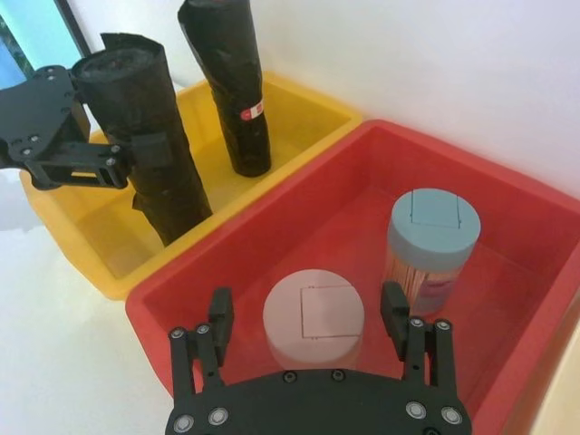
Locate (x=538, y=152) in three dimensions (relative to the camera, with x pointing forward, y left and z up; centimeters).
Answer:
(23.5, -16.5, 4.3)

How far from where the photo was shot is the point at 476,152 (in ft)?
0.865

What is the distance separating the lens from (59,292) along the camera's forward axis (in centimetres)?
28.3

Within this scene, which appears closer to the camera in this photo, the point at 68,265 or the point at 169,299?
the point at 169,299

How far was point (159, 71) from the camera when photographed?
189 mm

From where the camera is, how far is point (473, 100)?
0.807ft

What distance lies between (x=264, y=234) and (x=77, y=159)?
0.121 m

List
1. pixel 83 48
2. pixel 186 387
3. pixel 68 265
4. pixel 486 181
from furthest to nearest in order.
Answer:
pixel 83 48 → pixel 68 265 → pixel 486 181 → pixel 186 387

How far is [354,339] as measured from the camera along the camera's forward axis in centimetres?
15.9

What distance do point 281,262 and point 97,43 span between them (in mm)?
621

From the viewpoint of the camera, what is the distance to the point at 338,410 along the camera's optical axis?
3.88 inches

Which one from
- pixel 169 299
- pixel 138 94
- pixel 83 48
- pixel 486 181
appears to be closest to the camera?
pixel 138 94

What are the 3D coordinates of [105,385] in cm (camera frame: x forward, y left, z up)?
(23.3, 12.3, -11.1)

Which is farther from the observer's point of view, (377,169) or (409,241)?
(377,169)

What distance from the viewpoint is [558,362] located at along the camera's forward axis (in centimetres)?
15.5

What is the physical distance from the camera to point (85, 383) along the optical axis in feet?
0.772

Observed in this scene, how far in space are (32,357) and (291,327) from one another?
20.8cm

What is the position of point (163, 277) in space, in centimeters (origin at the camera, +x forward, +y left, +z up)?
(20.6, 7.4, -3.5)

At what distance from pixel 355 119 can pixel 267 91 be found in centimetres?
10.9

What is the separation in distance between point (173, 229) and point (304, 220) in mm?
99

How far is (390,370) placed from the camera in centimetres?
22.3

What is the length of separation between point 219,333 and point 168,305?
0.269 ft

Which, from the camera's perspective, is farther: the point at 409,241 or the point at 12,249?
the point at 12,249
